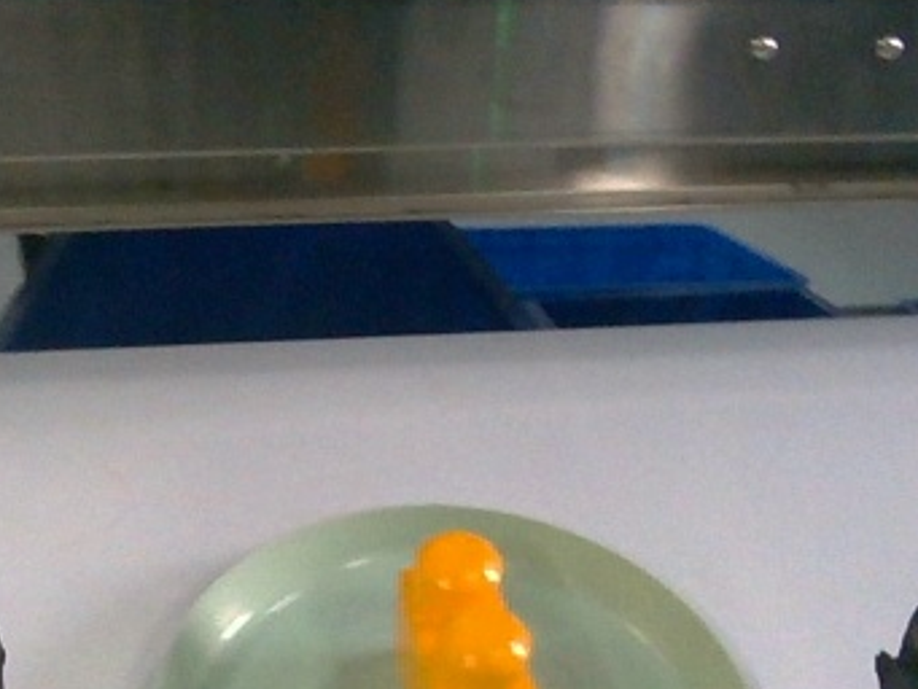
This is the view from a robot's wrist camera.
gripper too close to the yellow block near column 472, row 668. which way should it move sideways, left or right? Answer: left
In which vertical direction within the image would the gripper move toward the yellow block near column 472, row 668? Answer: down
